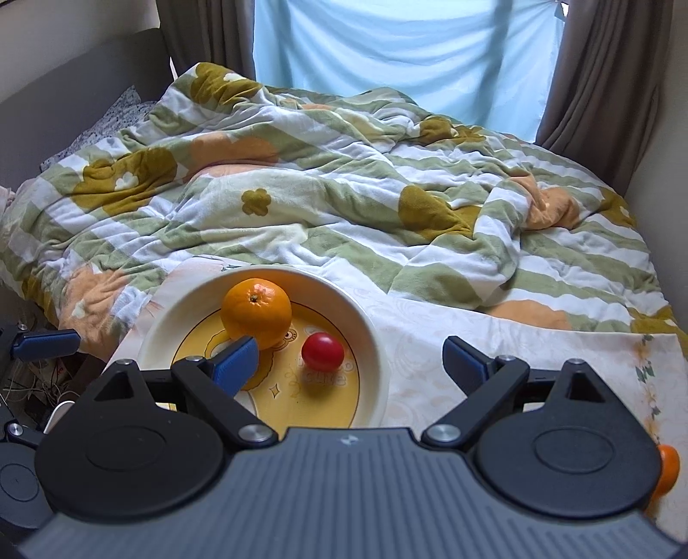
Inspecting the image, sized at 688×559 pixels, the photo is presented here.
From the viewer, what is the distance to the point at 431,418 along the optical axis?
0.729 feet

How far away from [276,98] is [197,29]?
0.67m

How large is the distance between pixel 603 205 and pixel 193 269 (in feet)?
3.42

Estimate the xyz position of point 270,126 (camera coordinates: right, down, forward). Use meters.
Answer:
(-0.189, -0.338, 0.722)

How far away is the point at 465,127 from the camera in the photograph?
100.4 cm

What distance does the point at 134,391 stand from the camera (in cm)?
6.6

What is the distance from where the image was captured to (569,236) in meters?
0.65

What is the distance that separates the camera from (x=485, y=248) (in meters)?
0.50

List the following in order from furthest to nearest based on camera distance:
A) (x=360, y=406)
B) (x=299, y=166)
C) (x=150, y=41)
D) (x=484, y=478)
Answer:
1. (x=150, y=41)
2. (x=299, y=166)
3. (x=360, y=406)
4. (x=484, y=478)

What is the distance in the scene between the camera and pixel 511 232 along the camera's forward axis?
0.59 meters

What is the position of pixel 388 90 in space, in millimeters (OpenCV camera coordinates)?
(150, -638, 1057)

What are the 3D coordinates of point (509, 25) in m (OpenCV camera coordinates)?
(0.631, -0.928, 0.867)

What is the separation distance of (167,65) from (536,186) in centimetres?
155.4

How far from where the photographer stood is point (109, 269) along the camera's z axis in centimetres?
54.9

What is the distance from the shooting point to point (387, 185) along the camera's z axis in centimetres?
64.7

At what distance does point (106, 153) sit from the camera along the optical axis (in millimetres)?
683

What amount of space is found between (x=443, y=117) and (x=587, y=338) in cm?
94.5

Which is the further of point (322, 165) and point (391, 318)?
point (322, 165)

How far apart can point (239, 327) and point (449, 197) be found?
623 mm

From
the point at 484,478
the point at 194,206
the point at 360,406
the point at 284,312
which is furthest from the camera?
the point at 194,206

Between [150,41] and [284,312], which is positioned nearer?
[284,312]

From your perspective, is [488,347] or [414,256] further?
[414,256]

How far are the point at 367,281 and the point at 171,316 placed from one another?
0.34m
